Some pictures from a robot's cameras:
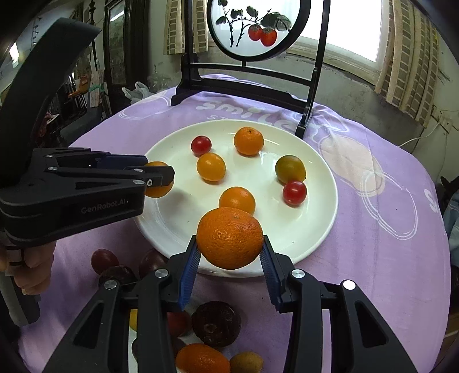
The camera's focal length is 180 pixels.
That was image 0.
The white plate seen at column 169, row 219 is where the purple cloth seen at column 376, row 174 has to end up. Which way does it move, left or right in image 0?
left

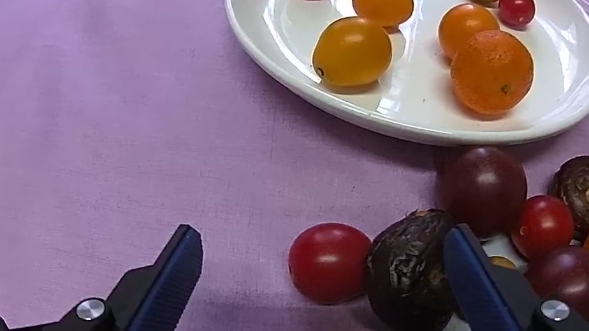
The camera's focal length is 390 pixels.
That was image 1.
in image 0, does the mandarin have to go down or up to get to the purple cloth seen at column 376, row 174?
up

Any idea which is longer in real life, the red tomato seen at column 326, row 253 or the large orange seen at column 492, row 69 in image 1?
the large orange

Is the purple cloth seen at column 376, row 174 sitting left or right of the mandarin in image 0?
right

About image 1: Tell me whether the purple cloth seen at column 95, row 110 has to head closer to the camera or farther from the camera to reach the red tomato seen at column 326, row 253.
closer

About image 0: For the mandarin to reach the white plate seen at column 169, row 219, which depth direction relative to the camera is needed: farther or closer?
farther

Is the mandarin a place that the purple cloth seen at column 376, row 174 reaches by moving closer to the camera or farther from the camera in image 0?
closer

